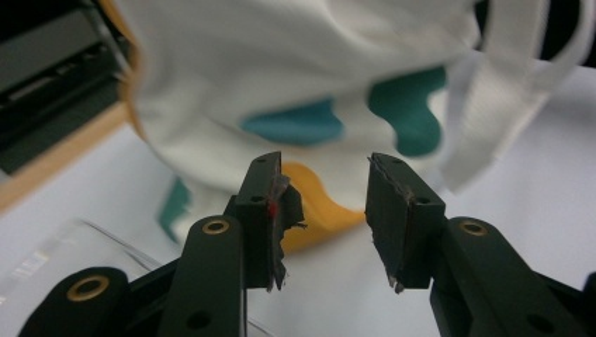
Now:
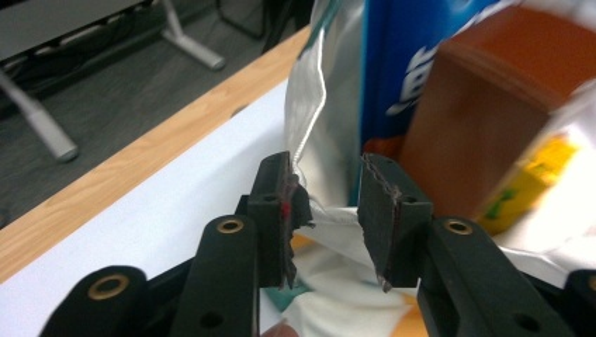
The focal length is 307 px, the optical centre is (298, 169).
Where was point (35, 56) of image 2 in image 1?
out of view
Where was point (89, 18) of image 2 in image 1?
[37, 67]
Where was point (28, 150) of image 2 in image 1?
out of view
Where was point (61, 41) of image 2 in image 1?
[10, 95]
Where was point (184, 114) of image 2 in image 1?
[108, 116]
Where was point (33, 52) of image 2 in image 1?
out of view
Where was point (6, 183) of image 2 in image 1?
out of view
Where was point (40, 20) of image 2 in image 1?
out of view
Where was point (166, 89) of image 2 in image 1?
hidden
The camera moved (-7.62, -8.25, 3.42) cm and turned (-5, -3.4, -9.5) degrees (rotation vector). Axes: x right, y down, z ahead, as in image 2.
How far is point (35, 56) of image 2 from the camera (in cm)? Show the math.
Match in image 1: out of view, so can't triangulate
Depth by eye ≈ 155.7 cm
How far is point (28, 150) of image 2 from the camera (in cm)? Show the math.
Match in image 1: out of view, so can't triangulate
Depth by eye ≈ 121.4 cm
